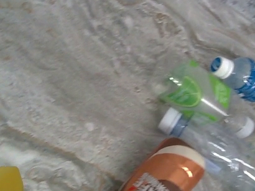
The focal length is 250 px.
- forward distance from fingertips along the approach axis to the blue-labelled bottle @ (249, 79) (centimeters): 26.5
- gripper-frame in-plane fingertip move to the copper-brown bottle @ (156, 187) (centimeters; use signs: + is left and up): (-1.6, -11.5)
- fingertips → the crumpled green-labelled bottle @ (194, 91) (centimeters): 22.1
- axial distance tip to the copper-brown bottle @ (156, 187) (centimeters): 10.2
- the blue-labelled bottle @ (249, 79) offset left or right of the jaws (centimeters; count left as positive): -16.2
